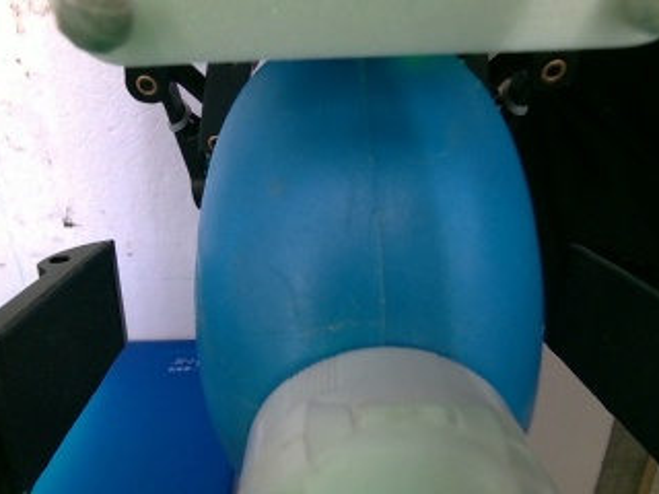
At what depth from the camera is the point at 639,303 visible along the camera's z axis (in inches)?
3.10

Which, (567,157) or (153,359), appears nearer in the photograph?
(153,359)

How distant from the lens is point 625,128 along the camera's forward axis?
335 millimetres

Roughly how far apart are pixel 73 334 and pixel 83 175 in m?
0.225

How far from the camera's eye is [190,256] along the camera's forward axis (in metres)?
0.285

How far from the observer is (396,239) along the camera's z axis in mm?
75

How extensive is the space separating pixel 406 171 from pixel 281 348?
0.037 meters

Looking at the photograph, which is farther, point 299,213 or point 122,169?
point 122,169

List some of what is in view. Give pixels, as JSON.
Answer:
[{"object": "cap", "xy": [384, 427]}]

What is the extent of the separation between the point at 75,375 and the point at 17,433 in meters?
0.016

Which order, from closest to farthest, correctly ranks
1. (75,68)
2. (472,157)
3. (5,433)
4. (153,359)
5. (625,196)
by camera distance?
(5,433), (472,157), (75,68), (153,359), (625,196)

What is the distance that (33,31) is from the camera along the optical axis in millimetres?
238

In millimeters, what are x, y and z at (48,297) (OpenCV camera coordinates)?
(-46, 8, 69)

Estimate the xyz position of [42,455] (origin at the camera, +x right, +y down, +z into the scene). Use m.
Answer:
(-0.046, 0.033, 0.067)

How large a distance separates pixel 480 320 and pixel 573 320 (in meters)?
0.028

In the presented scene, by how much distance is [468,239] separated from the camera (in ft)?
0.255

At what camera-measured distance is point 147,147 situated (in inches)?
10.31

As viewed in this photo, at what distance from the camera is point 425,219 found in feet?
0.250
